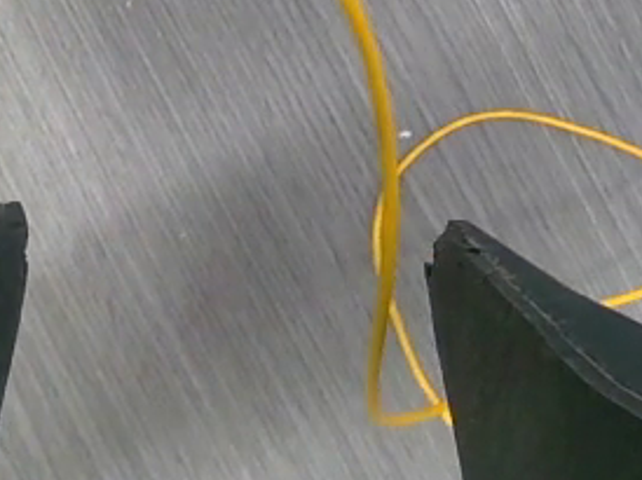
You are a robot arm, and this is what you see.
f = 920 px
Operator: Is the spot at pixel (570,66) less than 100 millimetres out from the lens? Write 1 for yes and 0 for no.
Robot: 0
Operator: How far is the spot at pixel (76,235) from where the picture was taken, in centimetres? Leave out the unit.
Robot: 26.2
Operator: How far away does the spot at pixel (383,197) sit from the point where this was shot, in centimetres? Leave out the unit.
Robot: 27.8
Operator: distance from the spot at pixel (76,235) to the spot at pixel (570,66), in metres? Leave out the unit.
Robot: 0.160
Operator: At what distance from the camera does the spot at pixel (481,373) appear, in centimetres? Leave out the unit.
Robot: 12.6
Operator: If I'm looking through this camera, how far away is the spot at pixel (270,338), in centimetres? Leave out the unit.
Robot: 27.4
